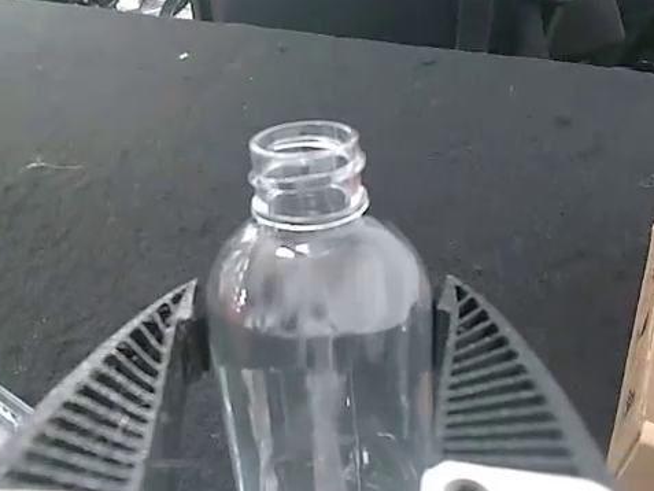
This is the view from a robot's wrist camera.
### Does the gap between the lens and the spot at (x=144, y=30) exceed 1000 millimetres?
no

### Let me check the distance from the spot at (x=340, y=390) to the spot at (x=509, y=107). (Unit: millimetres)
355 millimetres

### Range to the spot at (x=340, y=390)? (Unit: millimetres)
121 millimetres

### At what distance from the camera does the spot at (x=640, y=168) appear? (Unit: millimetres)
379 millimetres

